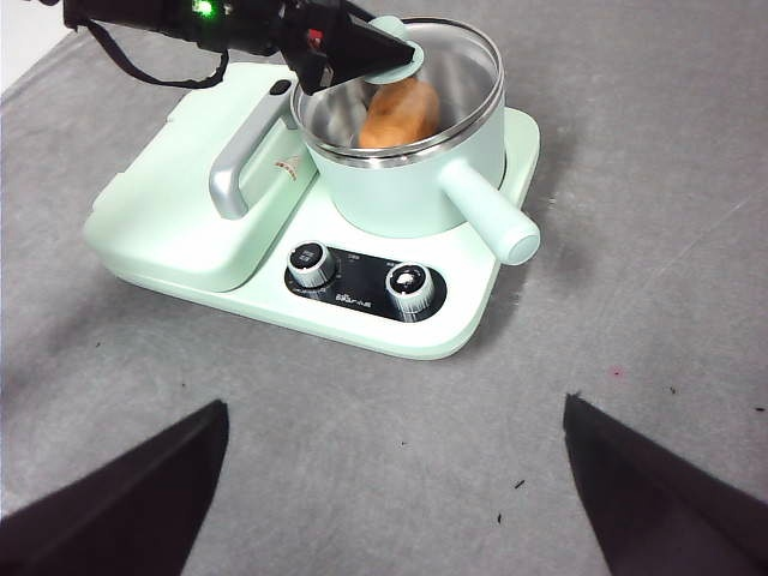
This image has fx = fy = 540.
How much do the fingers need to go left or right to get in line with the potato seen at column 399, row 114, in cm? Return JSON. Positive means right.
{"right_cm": 0.4}
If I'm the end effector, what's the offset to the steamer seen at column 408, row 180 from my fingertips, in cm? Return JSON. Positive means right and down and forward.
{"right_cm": 1.0, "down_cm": -0.5, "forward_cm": 27.3}
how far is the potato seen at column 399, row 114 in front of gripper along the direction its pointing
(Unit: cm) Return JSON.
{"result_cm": 30.6}
